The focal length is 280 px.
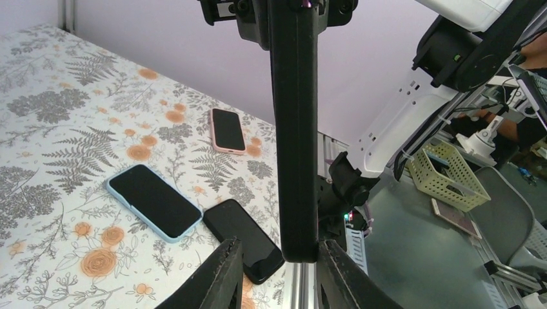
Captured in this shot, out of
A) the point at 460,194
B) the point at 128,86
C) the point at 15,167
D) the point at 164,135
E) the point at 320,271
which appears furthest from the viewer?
the point at 460,194

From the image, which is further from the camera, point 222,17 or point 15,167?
point 15,167

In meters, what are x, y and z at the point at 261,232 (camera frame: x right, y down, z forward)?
(-0.023, 0.138, 0.492)

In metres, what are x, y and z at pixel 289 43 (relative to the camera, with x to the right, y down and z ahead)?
(0.004, -0.030, 0.075)

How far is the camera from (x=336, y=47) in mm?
711

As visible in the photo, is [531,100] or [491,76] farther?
[531,100]

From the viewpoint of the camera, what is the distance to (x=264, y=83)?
2.584ft

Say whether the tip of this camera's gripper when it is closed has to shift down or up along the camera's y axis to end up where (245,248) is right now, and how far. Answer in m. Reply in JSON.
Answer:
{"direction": "down", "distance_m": 0.121}

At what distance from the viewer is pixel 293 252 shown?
94 mm

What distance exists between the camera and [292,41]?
0.244 ft

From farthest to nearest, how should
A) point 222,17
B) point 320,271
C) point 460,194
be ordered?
1. point 460,194
2. point 222,17
3. point 320,271

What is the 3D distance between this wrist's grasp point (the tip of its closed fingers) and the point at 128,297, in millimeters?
346

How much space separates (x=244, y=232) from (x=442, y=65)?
1.284 feet

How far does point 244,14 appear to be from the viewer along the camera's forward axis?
0.524 feet

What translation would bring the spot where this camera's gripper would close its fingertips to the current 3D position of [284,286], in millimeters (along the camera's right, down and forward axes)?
(15, 180, 355)

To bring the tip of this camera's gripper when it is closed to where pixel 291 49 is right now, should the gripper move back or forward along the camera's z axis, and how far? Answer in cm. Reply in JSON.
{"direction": "back", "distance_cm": 2.0}

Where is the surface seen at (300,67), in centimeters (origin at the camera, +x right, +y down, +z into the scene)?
(0.7, -2.4, 7.6)

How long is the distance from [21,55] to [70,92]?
13.9cm

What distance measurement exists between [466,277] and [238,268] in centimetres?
77.9

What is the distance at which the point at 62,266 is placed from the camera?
0.342m

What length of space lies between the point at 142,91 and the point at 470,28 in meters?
0.634

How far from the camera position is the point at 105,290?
34.3cm

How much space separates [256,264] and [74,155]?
1.148ft

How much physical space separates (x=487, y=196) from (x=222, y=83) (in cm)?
87.1

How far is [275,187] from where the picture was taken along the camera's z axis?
61.1 centimetres

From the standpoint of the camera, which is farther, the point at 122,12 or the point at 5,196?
the point at 122,12

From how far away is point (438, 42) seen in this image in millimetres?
374
